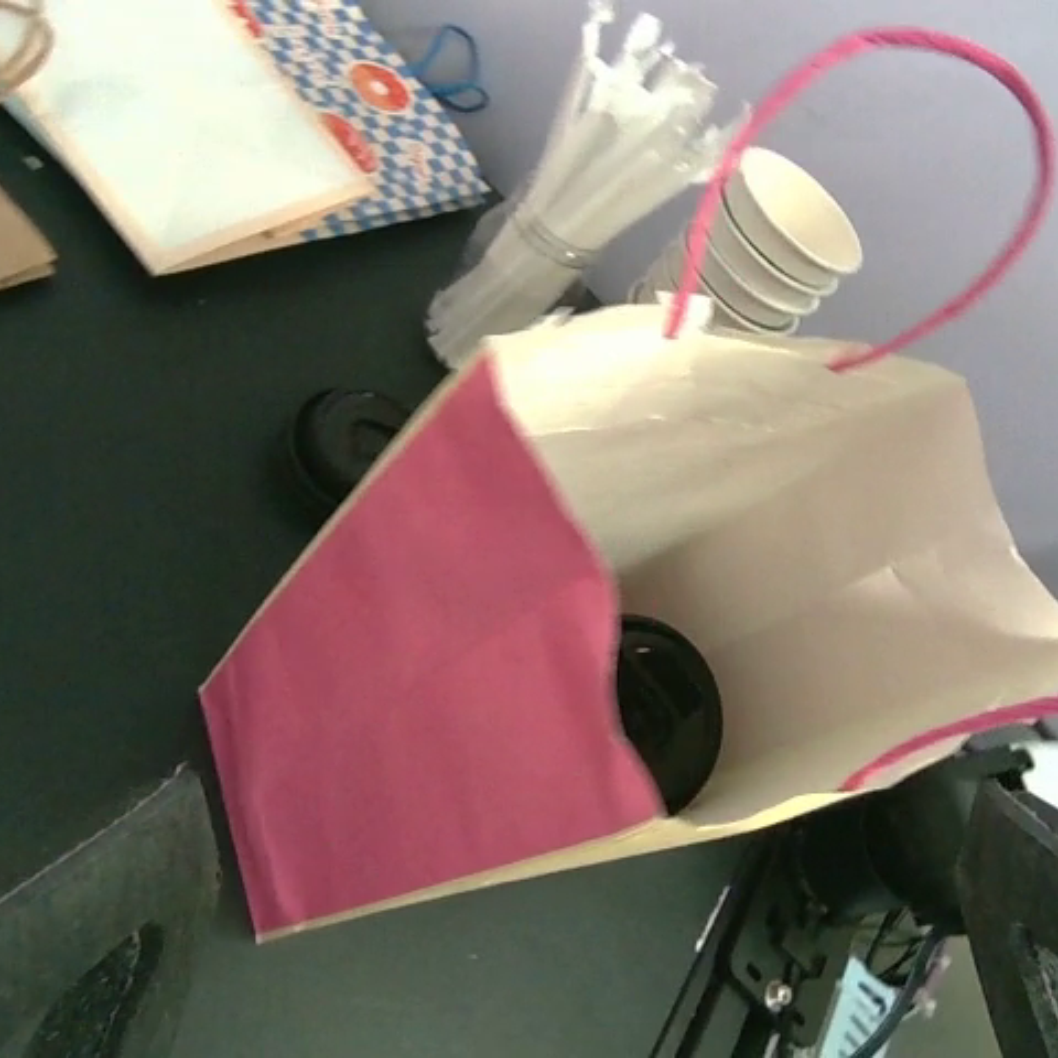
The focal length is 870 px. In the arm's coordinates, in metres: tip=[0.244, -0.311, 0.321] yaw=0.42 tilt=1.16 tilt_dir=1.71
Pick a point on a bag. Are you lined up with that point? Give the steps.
Bag: pixel (417, 739)
Where the gripper would land, going straight down: (126, 1053)
Offset right in the image ≈ 0.027 m
Offset up in the image ≈ 0.063 m
Image right, in the arm's axes = (cos(yaw), sin(yaw)) = (cos(0.42), sin(0.42)) = (0.913, 0.408)
Image up, in the arm's axes = (-sin(yaw), cos(yaw)) = (-0.408, 0.913)
Move = offset right × image right + offset up × image up = 0.027 × (0.913, 0.408) + 0.063 × (-0.408, 0.913) = (-0.001, 0.069) m
Goal = tip + move = (0.244, -0.311) + (-0.001, 0.069) = (0.243, -0.242) m
Length of the move = √((-0.001)² + 0.069²) = 0.069 m
Lined up (within 0.02 m)? 0.069 ≥ 0.02, so no
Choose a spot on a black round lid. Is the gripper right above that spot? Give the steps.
Black round lid: pixel (666, 693)
Where the gripper would land, going straight down: (126, 1053)
Offset right in the image ≈ 0.158 m
Offset up in the image ≈ 0.136 m
Image right, in the arm's axes = (cos(yaw), sin(yaw)) = (cos(0.42), sin(0.42)) = (0.913, 0.408)
Image up, in the arm's axes = (-sin(yaw), cos(yaw)) = (-0.408, 0.913)
Move = offset right × image right + offset up × image up = 0.158 × (0.913, 0.408) + 0.136 × (-0.408, 0.913) = (0.089, 0.189) m
Goal = tip + move = (0.244, -0.311) + (0.089, 0.189) = (0.333, -0.122) m
Length of the move = √(0.089² + 0.189²) = 0.209 m
Lined up (within 0.02 m)? 0.209 ≥ 0.02, so no
